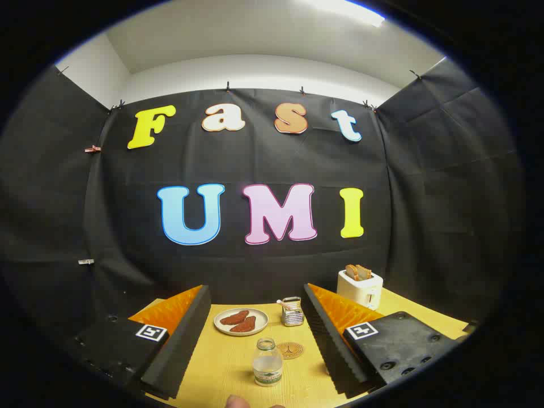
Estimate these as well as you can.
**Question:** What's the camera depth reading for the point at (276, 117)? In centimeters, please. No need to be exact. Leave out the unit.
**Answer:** 98

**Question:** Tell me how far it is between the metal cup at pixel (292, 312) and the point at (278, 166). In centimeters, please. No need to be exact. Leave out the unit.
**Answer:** 74

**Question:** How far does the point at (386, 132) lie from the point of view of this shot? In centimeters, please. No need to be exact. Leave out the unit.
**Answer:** 114

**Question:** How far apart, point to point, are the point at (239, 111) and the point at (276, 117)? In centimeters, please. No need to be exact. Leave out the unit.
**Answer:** 22

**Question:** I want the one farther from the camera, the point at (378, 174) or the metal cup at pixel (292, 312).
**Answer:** point at (378, 174)

